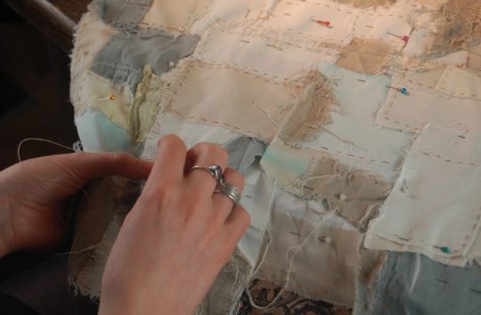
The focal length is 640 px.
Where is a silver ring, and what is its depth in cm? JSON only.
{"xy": [212, 173], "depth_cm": 42.0}
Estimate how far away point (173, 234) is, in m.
0.400
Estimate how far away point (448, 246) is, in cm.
43.5
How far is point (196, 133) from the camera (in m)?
0.504
